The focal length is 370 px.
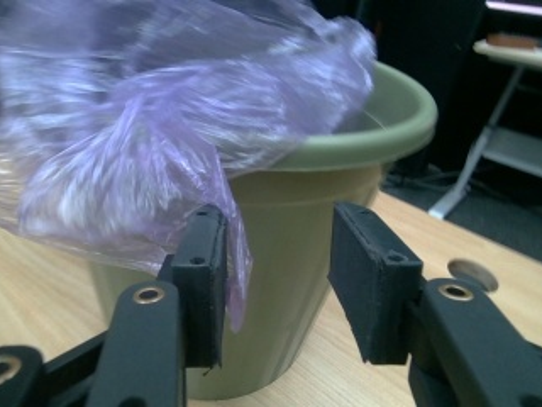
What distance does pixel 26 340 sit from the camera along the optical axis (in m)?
0.25

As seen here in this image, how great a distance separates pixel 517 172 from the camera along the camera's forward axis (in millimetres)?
1900

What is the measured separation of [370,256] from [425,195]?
6.445ft

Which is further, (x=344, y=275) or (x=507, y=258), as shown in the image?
(x=507, y=258)

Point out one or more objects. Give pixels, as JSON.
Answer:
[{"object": "bag", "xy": [143, 144]}]

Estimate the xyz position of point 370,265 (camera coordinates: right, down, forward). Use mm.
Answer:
(20, 13, 76)

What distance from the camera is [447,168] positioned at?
197.7cm

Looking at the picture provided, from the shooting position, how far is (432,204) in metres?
1.82

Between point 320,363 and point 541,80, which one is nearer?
point 320,363

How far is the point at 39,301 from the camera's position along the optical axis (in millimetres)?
283

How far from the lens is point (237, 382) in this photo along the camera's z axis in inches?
9.12

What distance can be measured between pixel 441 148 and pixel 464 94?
37.1cm

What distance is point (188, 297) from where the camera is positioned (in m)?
0.07

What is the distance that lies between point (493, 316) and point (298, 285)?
0.13m

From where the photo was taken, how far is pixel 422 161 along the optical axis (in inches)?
69.11

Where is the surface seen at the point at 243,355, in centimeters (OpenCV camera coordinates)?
(-1.6, 8.8, 21.2)

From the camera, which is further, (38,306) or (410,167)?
(410,167)

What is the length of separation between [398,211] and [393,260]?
432 mm
